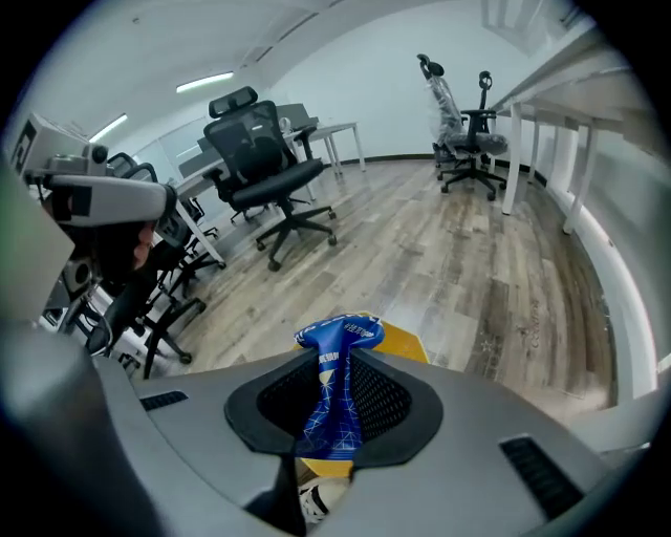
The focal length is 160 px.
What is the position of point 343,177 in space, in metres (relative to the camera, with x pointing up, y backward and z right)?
(1.432, -2.204, 0.108)

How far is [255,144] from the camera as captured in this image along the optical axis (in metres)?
0.83

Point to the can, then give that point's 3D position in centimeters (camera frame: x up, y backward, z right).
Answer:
(408, 345), at (-11.1, -21.4, 10.8)

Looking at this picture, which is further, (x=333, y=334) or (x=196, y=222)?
(x=196, y=222)

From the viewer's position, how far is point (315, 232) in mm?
1137

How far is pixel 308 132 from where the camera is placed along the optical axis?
68.6 centimetres

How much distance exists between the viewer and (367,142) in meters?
2.40

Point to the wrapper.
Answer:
(336,393)

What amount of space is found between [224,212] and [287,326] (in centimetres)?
389.5

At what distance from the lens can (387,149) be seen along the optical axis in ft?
7.58

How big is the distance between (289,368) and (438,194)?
149.1 cm

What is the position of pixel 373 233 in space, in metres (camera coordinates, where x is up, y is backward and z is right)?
(0.229, -0.914, 0.223)

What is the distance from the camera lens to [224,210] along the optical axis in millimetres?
3149

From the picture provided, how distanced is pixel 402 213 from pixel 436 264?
52.9 centimetres

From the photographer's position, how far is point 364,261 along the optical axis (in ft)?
2.50

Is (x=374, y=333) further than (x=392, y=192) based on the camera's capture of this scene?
No

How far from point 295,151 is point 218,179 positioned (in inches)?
40.70

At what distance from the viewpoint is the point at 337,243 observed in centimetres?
94.3

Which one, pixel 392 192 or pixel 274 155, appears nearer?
pixel 274 155
